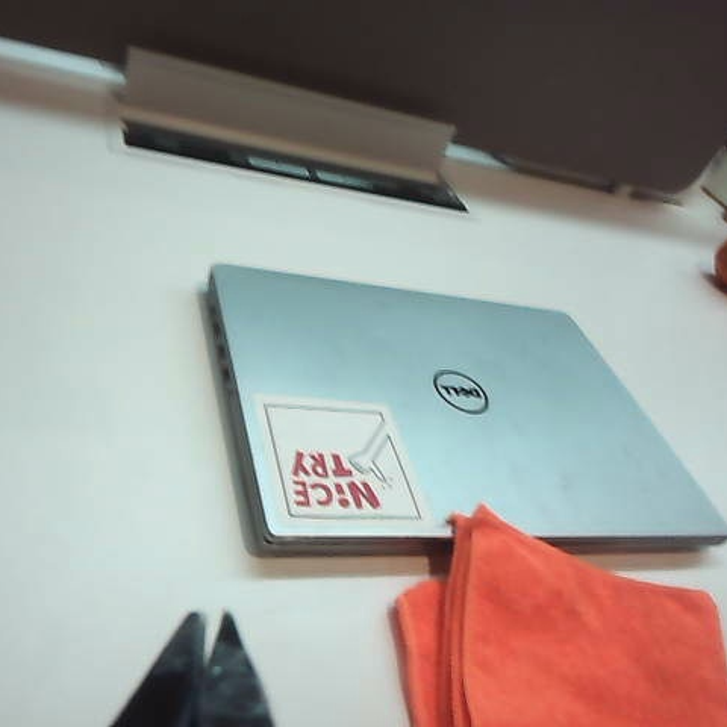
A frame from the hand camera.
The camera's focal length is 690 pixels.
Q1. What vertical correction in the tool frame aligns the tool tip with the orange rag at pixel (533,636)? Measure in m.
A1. Down: 0.208 m

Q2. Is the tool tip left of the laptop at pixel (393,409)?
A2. Yes

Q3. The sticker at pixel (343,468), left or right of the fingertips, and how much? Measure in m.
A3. Right: 0.044 m

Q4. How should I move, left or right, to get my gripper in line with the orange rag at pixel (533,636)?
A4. Right

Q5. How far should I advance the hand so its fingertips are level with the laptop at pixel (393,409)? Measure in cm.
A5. 30.3 cm

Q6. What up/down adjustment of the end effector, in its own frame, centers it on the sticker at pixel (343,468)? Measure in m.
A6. Down: 0.157 m

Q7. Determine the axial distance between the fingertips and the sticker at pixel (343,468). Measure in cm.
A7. 24.3 cm

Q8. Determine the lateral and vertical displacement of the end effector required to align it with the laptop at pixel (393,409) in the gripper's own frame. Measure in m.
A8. Right: 0.080 m; down: 0.156 m

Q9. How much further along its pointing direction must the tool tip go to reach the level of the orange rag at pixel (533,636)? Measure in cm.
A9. 17.4 cm

